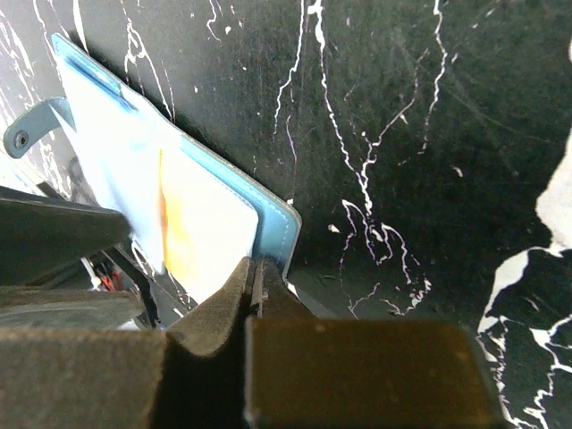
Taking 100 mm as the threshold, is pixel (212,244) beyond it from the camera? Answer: yes
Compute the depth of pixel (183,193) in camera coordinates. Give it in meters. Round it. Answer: I'd say 0.17 m.
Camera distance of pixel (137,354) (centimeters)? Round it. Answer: Looks like 3 cm.
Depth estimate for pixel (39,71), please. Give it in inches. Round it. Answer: The camera is 9 in from pixel (39,71).
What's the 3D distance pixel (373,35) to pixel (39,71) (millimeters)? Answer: Somewhere around 236 mm.
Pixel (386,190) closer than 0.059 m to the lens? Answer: no
